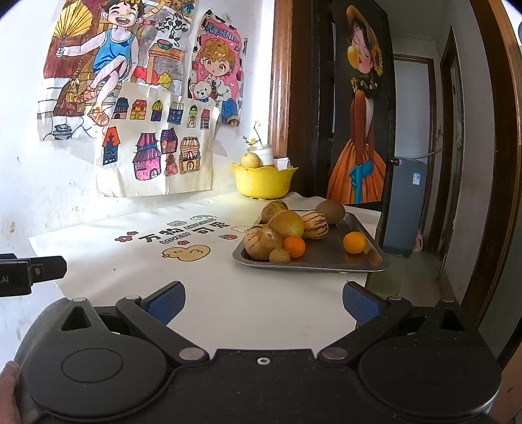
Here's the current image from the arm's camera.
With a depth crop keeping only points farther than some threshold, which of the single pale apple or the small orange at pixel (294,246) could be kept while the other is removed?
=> the single pale apple
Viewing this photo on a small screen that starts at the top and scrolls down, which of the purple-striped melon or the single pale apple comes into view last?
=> the purple-striped melon
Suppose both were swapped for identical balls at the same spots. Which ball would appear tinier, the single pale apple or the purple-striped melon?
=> the single pale apple
